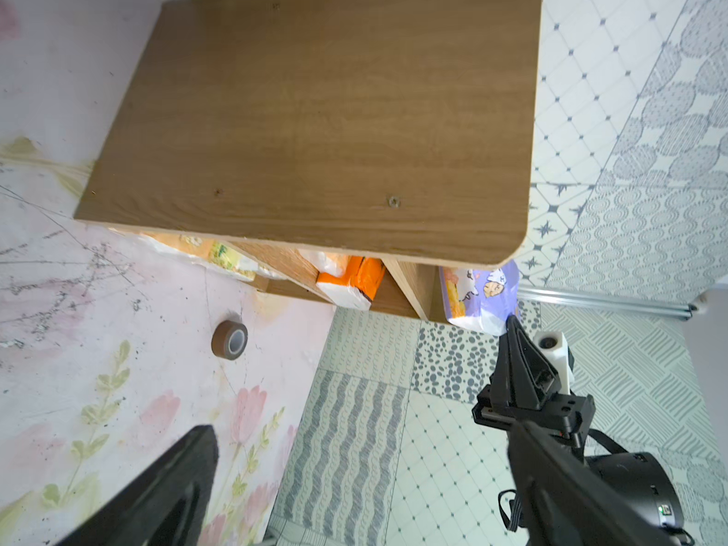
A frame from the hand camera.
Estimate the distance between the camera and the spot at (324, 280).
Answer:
42.5 cm
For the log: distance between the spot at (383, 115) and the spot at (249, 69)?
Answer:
14.7 cm
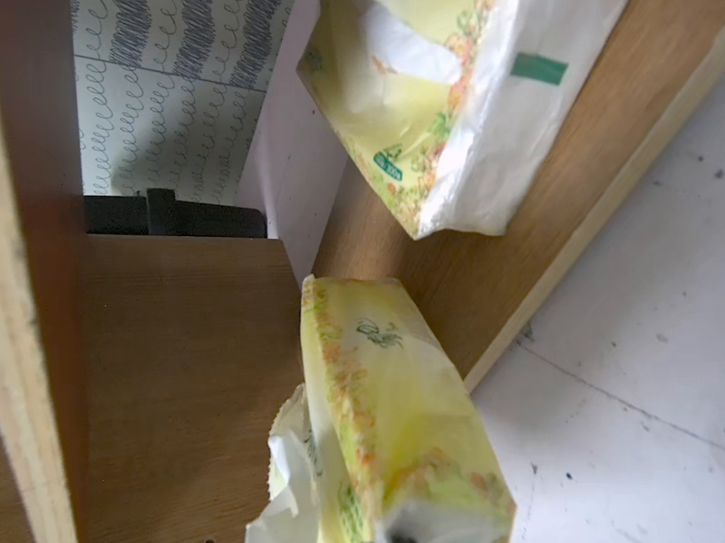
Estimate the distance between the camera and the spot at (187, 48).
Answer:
48.0 cm
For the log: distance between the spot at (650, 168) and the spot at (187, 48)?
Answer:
46.0 cm
